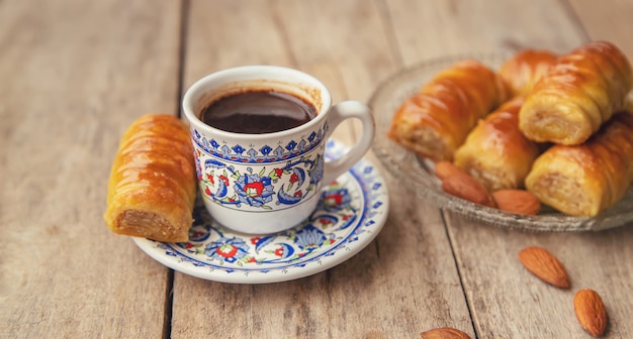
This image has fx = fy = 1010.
distance camera the white porcelain cup near <269, 158>
1: 242 millimeters
2: 402 millimeters
3: 146 millimeters
2
Actual length of the saucer near <288, 247>, please.
1: 99 millimeters
2: 139 millimeters
1
Tell me the width of the white porcelain cup near <269, 158> in the real world.
1: 336 millimeters
2: 153 millimeters
3: 70 millimeters
3
